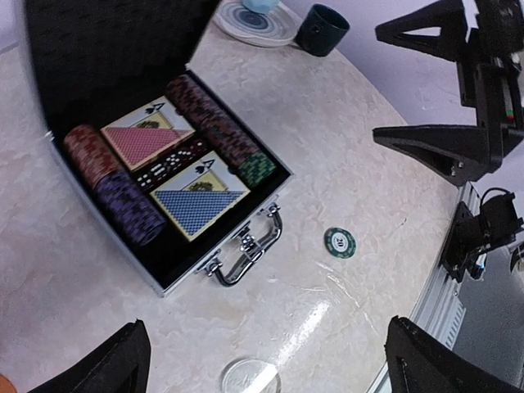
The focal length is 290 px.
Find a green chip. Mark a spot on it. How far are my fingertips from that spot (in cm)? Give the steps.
Where the fingertips would meet: at (266, 340), depth ≈ 9.4 cm
Green chip: at (341, 245), depth ≈ 36.5 cm
Ahead = object depth - fingertip depth = 36.5 - 9.4 = 27.1 cm
Right of the fingertips ≈ 10.0 cm
Down from the fingertips ≈ 1.2 cm
Total distance = √(ahead² + right² + down²) = √(27.1² + 10.0² + 1.2²) = 28.9 cm
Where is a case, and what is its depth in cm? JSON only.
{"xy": [102, 57], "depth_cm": 22.9}
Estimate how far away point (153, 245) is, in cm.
26.0
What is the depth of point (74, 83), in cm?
22.7
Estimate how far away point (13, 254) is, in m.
0.211
